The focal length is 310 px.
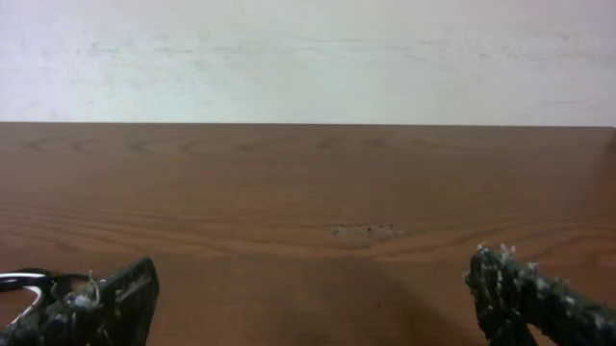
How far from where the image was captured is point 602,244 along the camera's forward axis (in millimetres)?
329

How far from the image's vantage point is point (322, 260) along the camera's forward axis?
12.44 inches

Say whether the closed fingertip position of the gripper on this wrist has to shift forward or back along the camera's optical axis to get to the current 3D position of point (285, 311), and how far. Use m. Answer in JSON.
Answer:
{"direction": "forward", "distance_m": 0.173}

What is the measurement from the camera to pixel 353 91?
1.818 feet

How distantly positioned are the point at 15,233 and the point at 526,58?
75.9cm

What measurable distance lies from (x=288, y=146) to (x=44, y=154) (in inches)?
15.96

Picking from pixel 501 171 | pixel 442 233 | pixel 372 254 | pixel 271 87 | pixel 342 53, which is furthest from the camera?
pixel 271 87

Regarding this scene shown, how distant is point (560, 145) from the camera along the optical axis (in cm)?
51.4

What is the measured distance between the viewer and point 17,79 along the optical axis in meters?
0.59

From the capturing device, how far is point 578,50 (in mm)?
501

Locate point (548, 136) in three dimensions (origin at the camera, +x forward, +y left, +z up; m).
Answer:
(0.541, -0.425, 0.061)

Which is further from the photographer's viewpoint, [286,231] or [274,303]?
[286,231]

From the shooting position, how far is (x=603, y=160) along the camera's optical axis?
0.47m

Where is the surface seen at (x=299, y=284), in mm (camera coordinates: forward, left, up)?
(293, 5, -106)

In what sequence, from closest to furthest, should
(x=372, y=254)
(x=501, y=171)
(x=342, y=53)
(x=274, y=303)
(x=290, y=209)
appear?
(x=274, y=303) < (x=372, y=254) < (x=290, y=209) < (x=501, y=171) < (x=342, y=53)

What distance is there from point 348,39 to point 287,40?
0.10 m

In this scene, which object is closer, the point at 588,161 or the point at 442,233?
the point at 442,233

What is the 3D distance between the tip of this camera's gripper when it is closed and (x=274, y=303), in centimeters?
20.0

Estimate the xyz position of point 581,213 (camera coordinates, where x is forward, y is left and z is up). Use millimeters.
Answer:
(370, -331, -51)

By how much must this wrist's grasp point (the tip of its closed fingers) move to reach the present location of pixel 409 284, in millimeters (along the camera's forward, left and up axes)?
(195, -97, -71)

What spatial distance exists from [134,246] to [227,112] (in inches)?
12.76

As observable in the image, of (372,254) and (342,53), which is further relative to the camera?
(342,53)

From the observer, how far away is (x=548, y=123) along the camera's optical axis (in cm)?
56.8

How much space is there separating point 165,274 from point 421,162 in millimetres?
373

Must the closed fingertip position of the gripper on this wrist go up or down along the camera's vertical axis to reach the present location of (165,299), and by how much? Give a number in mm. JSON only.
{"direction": "down", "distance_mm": 81}

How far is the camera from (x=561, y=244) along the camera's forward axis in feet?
1.08

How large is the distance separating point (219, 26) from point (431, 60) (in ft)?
1.17
